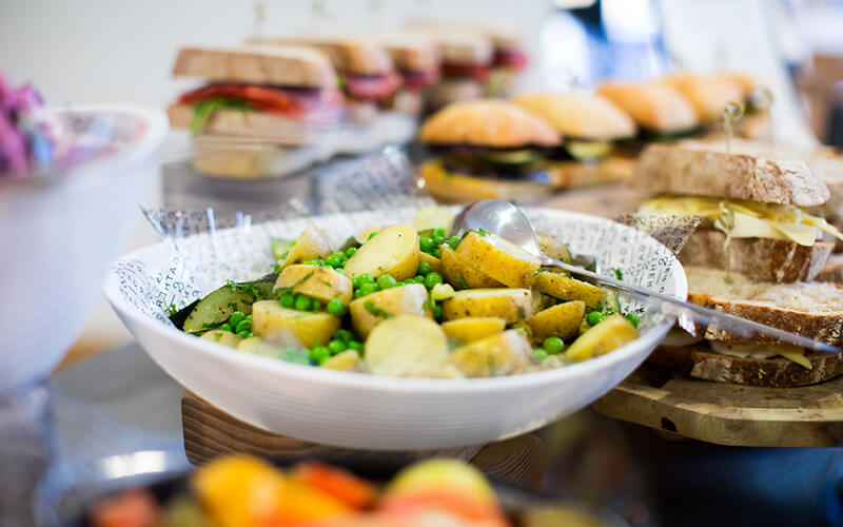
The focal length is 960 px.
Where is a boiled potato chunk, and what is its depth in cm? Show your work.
Pixel: (490, 304)
Endpoints: (442, 305), (532, 303)
Apparent size = √((532 - 442)² + (305 - 303)²) = 90 px
Real size ≈ 4.5 cm
Depth = focal length × real size / apparent size = 960 × 4.5 / 90 = 48.0 cm
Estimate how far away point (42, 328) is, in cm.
35.3
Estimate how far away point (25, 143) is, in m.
0.337
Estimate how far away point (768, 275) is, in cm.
68.2
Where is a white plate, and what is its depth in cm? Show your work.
Pixel: (369, 394)
Endpoints: (129, 327), (647, 352)
Apparent size = √((647 - 129)² + (352 - 327)²) = 519 px
Real size ≈ 22.7 cm
Depth = focal length × real size / apparent size = 960 × 22.7 / 519 = 42.0 cm
